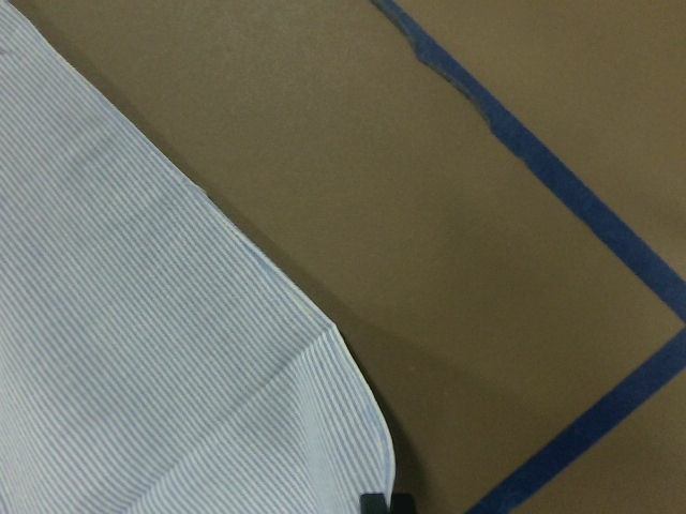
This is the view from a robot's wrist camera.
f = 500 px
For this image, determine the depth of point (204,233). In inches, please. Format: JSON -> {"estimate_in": 8.0}
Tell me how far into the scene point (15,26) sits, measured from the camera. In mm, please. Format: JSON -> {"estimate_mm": 225}
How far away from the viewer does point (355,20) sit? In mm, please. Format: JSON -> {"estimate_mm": 198}
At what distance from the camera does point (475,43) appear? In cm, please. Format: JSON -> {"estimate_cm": 18.9}
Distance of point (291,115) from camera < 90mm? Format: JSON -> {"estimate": false}
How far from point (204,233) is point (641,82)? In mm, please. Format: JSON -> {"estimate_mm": 175}
